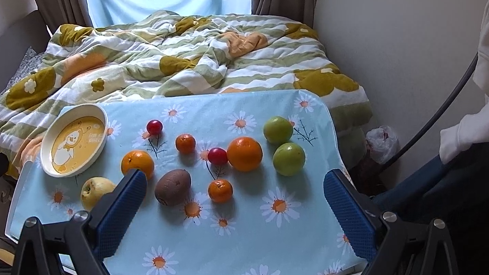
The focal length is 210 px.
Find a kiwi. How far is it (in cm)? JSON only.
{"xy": [172, 187], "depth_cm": 28.7}
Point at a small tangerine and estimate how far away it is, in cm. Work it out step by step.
Position in the image: (185, 143)
Endpoints: (185, 133), (185, 154)
Span in the image = 154 - 133 = 21 px
True span ≈ 3.7 cm
Depth = focal length * true span / span in the image = 210 * 3.7 / 21 = 37.0 cm
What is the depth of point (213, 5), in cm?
145.9
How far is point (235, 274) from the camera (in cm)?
22.3
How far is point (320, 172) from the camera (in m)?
0.34
